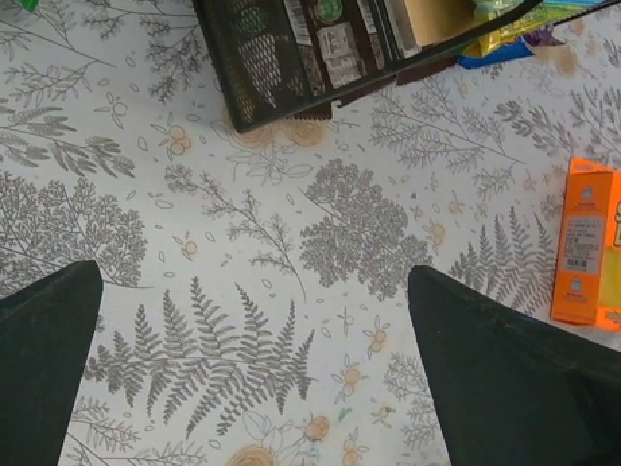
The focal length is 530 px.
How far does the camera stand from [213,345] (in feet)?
1.111

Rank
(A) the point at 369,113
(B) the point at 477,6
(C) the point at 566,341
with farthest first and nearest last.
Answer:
(A) the point at 369,113
(B) the point at 477,6
(C) the point at 566,341

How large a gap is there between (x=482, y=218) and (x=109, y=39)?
320 mm

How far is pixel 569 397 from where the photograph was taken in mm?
78

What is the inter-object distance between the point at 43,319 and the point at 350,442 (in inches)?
12.95

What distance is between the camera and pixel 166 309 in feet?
1.055

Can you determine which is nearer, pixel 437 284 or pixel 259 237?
pixel 437 284

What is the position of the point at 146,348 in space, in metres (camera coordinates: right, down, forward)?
(-0.100, 0.070, 0.317)

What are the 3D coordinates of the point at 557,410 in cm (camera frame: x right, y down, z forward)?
(3.6, 2.6, 8.1)

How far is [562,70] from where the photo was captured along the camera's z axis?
1.627 feet

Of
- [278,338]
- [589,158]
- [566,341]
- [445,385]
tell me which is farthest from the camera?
[589,158]

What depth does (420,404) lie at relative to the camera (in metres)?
0.428

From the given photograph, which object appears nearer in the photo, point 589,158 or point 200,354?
point 200,354

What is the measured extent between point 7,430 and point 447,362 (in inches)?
3.68

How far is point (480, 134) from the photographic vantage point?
448 millimetres

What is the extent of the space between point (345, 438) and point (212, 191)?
0.675 ft

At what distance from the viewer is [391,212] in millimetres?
405

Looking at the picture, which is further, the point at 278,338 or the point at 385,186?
the point at 385,186

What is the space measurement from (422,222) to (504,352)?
329 mm

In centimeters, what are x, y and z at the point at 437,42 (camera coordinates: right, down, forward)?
(4.7, -7.2, 20.1)

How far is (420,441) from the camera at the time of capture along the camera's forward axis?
430 millimetres

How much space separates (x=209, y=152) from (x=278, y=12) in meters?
0.094

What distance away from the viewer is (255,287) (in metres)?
0.351
